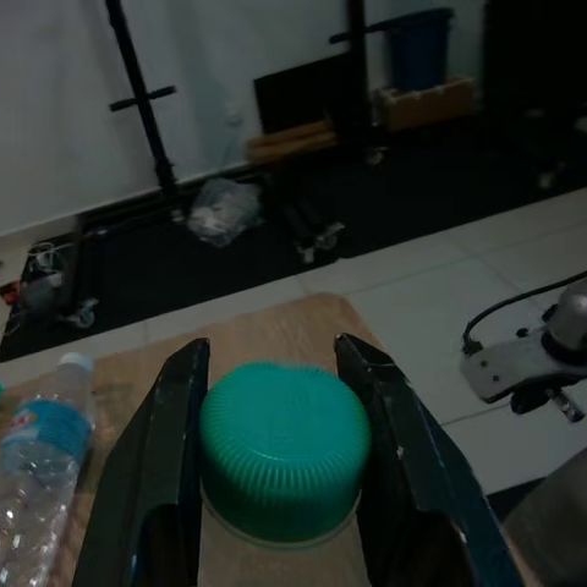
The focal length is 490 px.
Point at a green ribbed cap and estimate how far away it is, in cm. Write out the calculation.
Position in the image: (285, 431)
Opposite edges: (285, 366), (285, 542)
Size in the image = 542 - 366 = 176 px
Real size ~ 2.8 cm
Distance from the camera = focal length * real size / size in the image = 490 * 2.8 / 176 = 7.8 cm
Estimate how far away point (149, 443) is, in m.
0.069
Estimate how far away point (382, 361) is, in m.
0.088
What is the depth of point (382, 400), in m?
0.077
